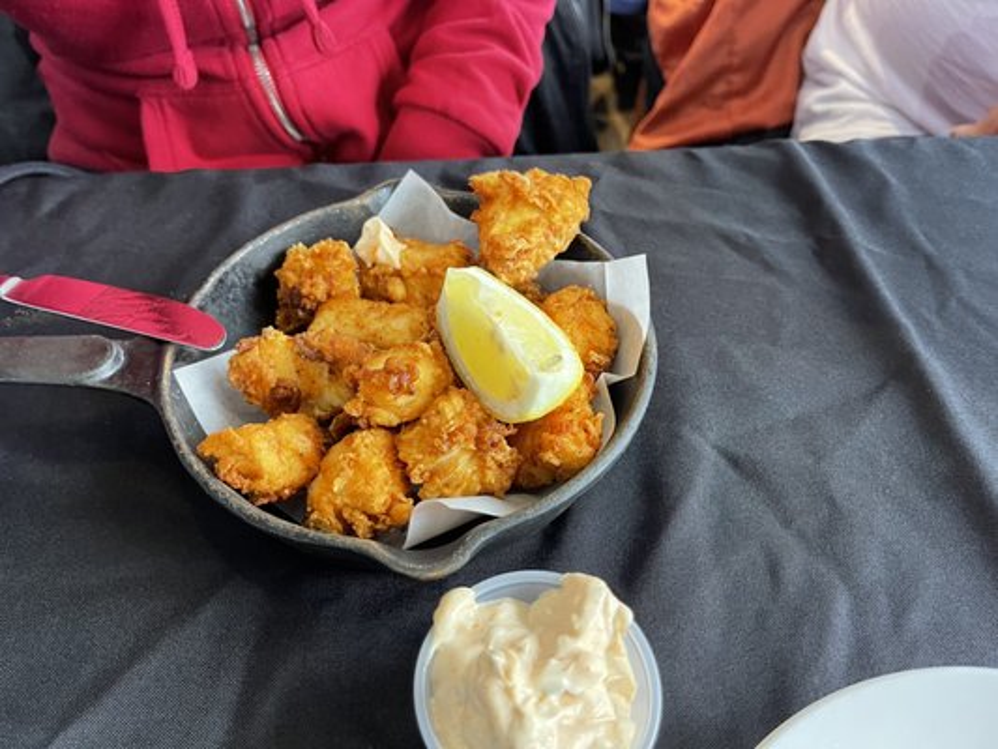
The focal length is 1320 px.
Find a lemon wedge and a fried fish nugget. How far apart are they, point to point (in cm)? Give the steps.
Lemon wedge: pixel (504, 347), depth ≈ 50.5 cm
Fried fish nugget: pixel (266, 455), depth ≈ 50.1 cm
Gap in the image plane ≈ 9.9 cm
Depth gap = 50.5 - 50.1 = 0.4 cm
Distance = √(gap in the image plane² + depth gap²) = √(9.9² + 0.4²) = 9.9 cm
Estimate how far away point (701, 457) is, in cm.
56.1
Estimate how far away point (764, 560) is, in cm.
52.6
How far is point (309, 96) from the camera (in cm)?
72.5
